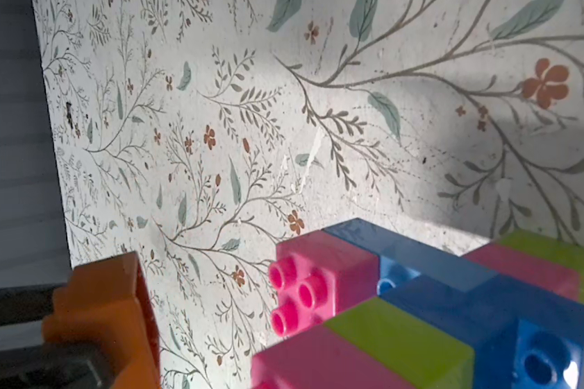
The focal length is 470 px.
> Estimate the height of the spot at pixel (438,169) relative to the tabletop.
0.0 inches.
